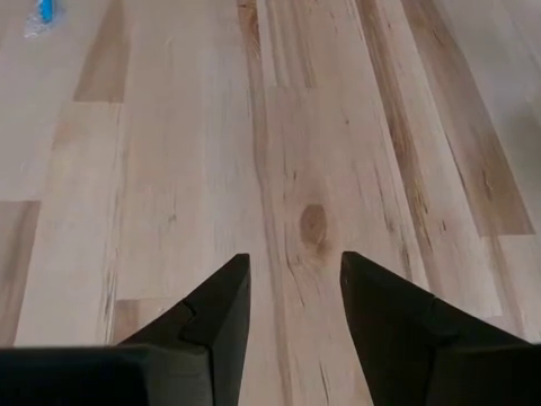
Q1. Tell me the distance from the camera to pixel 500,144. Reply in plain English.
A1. Relative to the camera, pixel 500,144 sits at a depth of 0.272 m.

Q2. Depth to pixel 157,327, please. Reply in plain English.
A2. In this image, the depth of pixel 157,327 is roughly 0.062 m.

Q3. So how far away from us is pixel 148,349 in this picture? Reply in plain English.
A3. In this image, the depth of pixel 148,349 is roughly 0.035 m.

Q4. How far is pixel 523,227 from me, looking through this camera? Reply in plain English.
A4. From the look of it, pixel 523,227 is 0.244 m from the camera.

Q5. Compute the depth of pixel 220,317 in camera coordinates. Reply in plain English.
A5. Pixel 220,317 sits 0.066 m from the camera.

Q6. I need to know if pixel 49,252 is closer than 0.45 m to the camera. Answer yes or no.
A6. Yes

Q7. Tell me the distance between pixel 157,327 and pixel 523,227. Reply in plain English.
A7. The straight-line distance between pixel 157,327 and pixel 523,227 is 0.263 m.

